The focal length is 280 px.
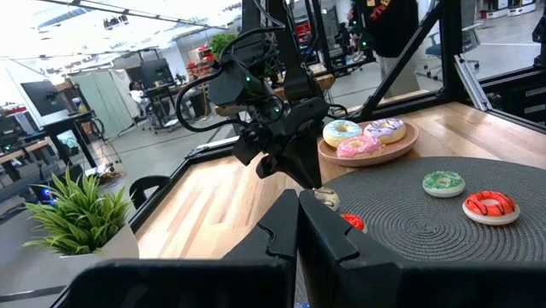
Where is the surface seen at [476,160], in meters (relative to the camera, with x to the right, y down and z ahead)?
(0.315, 0.010, 0.424)

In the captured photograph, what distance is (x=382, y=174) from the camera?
47.1 cm

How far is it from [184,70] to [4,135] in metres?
2.37

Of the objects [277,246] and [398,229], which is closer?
[277,246]

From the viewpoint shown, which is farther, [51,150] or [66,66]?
[66,66]

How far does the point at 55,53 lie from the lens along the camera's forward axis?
392.7 centimetres

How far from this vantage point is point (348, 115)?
2.528 feet

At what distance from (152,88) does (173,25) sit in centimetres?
102.0

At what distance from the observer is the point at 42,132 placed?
3.07 meters

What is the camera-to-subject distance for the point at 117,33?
13.522ft

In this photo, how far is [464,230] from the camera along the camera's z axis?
1.001 feet

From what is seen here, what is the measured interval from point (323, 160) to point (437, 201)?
25.7 centimetres

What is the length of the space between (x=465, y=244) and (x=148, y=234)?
497 millimetres

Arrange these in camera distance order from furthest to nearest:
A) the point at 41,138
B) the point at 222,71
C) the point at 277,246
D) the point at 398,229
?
1. the point at 41,138
2. the point at 222,71
3. the point at 398,229
4. the point at 277,246

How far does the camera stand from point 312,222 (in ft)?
0.25

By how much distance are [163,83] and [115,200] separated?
14.292 feet

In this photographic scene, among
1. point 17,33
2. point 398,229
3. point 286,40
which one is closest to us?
point 398,229

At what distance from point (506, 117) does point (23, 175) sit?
3.95 metres

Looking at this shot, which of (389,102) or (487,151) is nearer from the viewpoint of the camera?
(487,151)

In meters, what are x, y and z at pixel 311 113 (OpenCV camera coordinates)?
(0.054, -0.057, 0.392)

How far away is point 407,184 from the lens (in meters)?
0.42

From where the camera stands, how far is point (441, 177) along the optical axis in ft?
1.26

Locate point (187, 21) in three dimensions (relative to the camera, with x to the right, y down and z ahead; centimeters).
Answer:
(-133.1, -205.5, 434.1)
